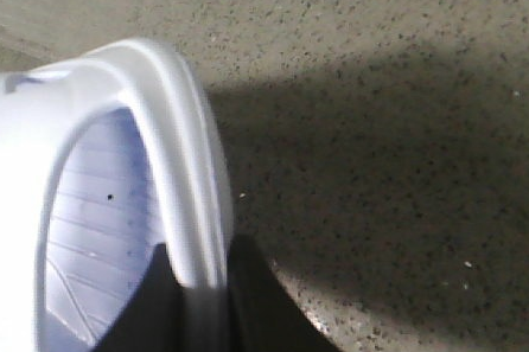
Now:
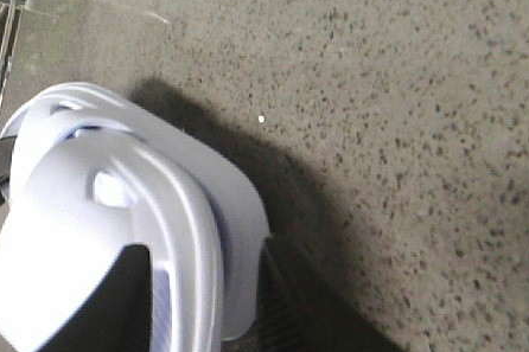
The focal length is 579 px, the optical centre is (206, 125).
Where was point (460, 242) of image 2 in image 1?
[429, 121]
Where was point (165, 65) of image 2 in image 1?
hidden
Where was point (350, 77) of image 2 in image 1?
[328, 30]
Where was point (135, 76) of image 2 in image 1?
hidden
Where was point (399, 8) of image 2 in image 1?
out of view
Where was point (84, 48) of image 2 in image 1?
hidden
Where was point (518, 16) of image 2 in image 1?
out of view
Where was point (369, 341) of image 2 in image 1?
on the gripper
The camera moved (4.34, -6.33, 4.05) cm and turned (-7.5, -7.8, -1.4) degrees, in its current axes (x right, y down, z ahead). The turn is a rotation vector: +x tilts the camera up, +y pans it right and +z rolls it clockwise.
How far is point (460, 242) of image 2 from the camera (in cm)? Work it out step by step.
Match in image 1: (429, 121)
Lens distortion: small
Without the rotation = (429, 121) rotated by (7.5, 7.8, 1.4) degrees = (529, 49)
Parallax in y = 49 - 242 = -193 px
Pixels from centre = 49 - 125 = -76 px
Depth = (focal length × move down - pixels from centre × move ahead) / parallax = (579 × (-6.33) - (-76) × 4.05) / (-193) = (-3665.07 - (-307.8)) / (-193) = -3357.27 / (-193) = 17.4 cm
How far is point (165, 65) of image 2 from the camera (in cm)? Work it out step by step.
Match in image 1: hidden, so can't triangulate
Depth by eye ≈ 38.2 cm
